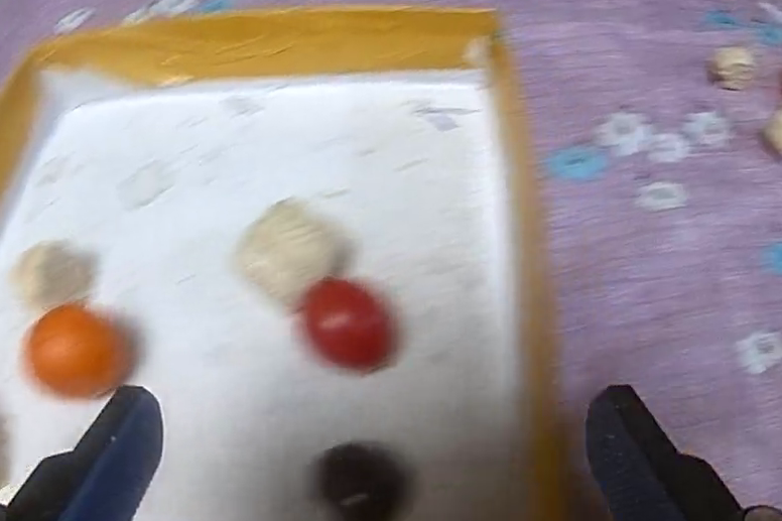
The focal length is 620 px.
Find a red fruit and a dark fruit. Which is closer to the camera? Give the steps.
Red fruit: at (350, 332), depth ≈ 18.3 cm
Dark fruit: at (361, 482), depth ≈ 15.9 cm
Compare the depths: 15.9 < 18.3
Closer to the camera: dark fruit
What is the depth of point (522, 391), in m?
0.186
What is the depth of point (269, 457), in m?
0.183
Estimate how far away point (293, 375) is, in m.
0.199
